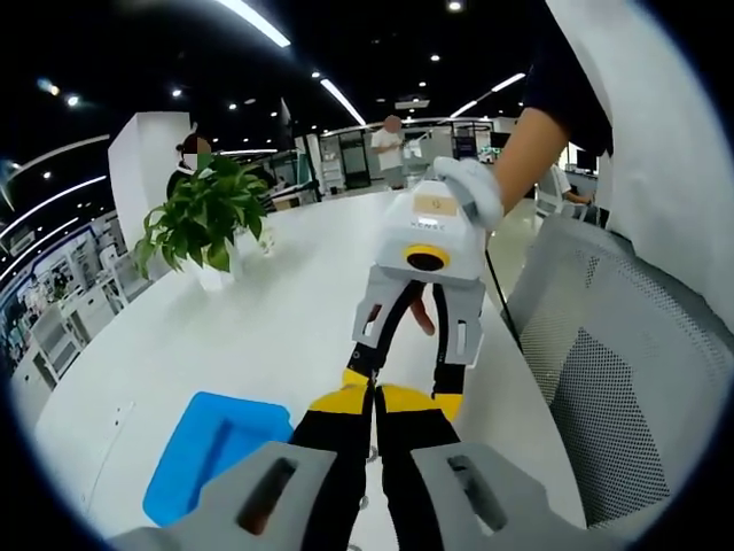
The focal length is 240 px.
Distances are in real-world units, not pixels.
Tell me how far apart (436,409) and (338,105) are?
18.418 feet

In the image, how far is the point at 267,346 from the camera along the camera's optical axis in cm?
33.4

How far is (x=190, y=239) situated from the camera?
0.42 m

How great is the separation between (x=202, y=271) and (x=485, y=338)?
2.109ft

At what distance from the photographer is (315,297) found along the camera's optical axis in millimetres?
448

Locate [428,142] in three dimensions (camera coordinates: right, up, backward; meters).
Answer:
(1.394, 3.321, -5.266)

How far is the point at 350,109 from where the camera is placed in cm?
446.3

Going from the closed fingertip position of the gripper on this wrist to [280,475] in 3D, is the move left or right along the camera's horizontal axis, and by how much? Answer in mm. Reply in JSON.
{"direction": "left", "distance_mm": 28}

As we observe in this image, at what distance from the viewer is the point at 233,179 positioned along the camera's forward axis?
474mm

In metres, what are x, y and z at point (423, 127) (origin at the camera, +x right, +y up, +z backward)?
(1.277, 3.683, -5.112)

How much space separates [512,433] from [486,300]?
0.23 m

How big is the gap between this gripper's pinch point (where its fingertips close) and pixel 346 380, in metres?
0.07

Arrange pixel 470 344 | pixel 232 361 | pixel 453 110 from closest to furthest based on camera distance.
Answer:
pixel 470 344 → pixel 232 361 → pixel 453 110

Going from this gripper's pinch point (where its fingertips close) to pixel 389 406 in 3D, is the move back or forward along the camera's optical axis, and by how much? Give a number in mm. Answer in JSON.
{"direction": "back", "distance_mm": 27}

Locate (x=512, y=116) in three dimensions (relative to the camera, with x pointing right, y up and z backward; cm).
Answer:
(366.7, 419.9, -453.9)

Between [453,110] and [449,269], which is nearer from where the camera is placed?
[449,269]

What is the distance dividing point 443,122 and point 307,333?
6.34 metres

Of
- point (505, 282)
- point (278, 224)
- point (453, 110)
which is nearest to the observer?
point (278, 224)

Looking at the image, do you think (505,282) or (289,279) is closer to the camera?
(289,279)

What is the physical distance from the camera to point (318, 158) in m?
5.29

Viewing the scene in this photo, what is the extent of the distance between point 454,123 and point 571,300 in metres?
6.34

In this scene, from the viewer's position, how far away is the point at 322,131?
4.99 meters

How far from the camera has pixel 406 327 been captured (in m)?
0.33

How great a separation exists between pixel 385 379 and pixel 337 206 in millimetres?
1244

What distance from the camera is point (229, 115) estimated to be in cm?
307.7

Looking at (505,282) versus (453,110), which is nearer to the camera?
(505,282)

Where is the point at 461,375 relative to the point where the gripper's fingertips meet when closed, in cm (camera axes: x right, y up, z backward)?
(6.1, -1.3, -4.1)
